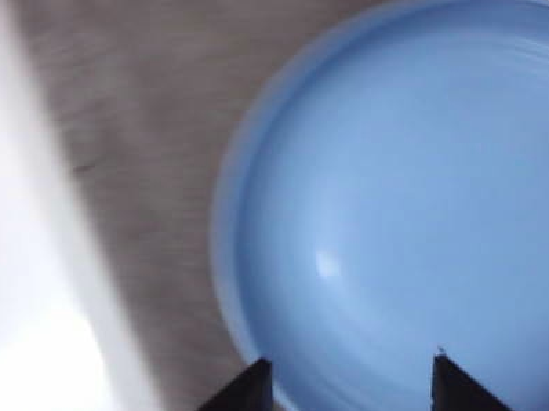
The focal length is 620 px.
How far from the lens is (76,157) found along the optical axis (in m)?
0.30

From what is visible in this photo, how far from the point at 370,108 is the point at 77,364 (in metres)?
0.17

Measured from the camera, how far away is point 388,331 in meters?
0.25

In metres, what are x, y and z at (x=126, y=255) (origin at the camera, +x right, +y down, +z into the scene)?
(-0.066, 0.023, 0.288)

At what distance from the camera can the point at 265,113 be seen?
0.25m

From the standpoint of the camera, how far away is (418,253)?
0.26 meters

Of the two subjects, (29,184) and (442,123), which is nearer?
(442,123)

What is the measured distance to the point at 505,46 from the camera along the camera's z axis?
0.837 ft

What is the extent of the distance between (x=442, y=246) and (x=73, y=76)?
18.8 cm

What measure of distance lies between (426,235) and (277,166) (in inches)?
2.71

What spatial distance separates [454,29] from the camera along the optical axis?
25.4cm

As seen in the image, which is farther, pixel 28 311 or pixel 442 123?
pixel 28 311

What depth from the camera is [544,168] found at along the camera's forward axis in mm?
252

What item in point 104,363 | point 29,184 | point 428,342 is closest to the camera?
point 428,342

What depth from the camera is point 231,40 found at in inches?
11.65

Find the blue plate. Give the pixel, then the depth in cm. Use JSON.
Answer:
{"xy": [490, 206], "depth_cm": 25.4}

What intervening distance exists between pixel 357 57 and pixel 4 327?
0.642 ft

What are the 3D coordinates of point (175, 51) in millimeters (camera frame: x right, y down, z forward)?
(-45, -71, 300)
